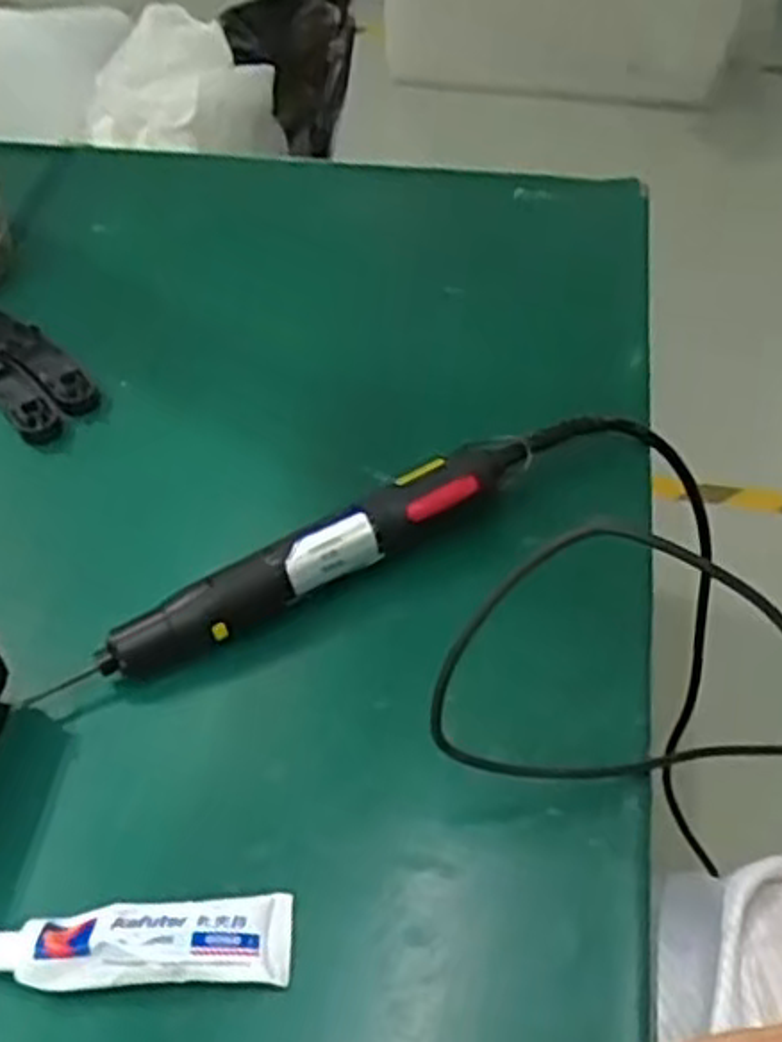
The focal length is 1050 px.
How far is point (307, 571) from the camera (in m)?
0.540
